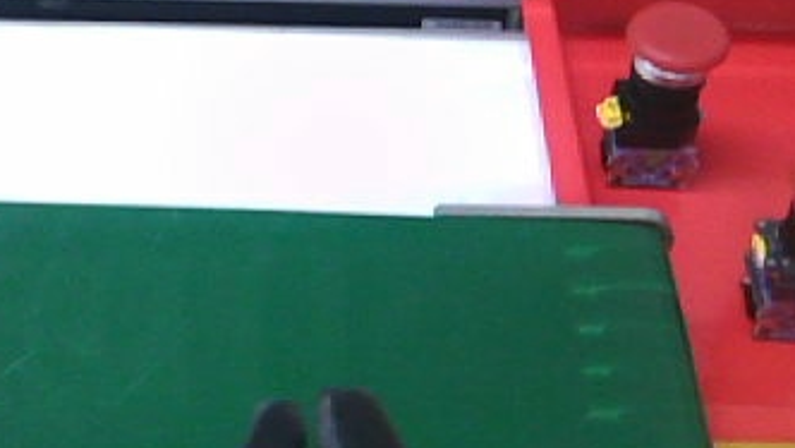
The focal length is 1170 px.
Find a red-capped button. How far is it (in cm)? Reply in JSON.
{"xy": [676, 37], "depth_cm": 44.5}
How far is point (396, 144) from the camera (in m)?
0.511
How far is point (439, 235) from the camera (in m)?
0.388
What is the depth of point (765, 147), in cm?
50.8
